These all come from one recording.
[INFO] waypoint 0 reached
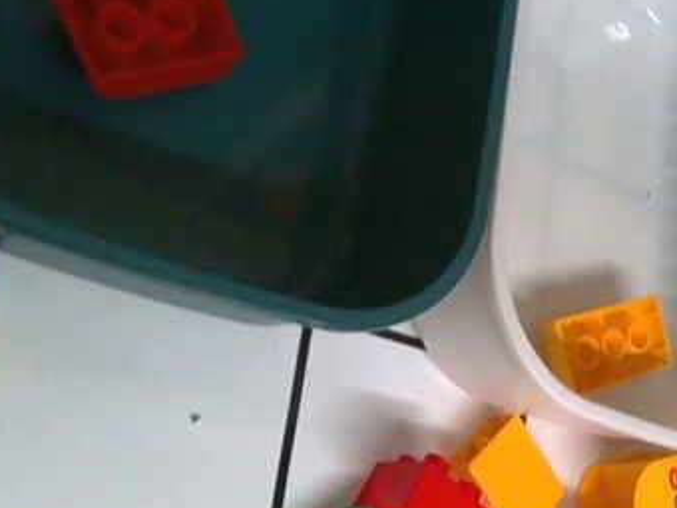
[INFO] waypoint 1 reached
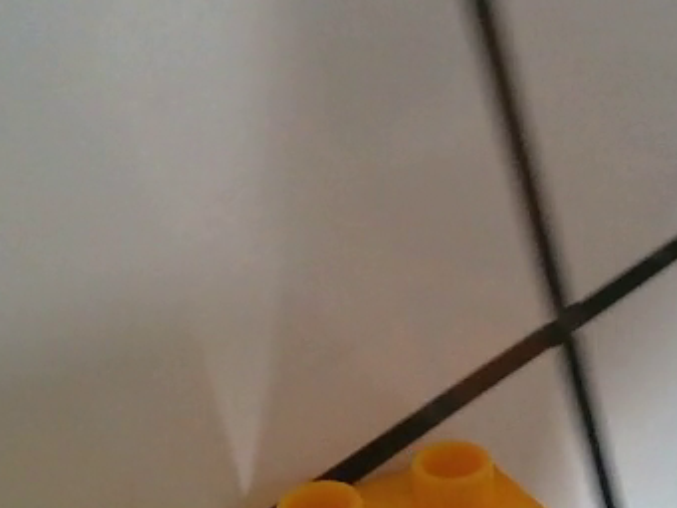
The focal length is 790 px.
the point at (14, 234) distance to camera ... 2.8 inches
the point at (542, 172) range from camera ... 3.7 inches
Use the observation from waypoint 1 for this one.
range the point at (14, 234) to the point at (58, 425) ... 0.7 inches
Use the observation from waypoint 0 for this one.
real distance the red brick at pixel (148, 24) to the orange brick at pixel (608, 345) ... 8.2 inches
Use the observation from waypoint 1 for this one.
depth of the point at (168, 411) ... 3.2 inches
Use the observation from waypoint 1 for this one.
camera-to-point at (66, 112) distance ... 2.8 inches
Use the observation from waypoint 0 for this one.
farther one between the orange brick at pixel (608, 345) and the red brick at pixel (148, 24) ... the orange brick
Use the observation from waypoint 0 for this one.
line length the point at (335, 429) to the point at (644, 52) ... 10.1 inches
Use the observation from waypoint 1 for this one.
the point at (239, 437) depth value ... 3.3 inches
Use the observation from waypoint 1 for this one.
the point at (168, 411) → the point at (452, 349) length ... 1.4 inches
